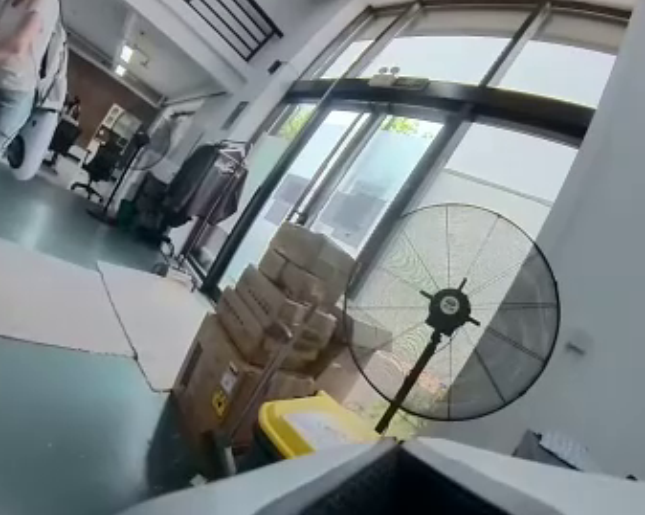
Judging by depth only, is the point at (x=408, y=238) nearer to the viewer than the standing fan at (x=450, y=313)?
No
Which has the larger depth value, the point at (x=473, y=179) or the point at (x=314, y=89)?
The point at (x=314, y=89)
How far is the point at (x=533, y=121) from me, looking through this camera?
5.4 ft
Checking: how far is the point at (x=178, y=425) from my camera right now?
3.9 ft
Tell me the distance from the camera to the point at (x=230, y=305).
4.4 ft
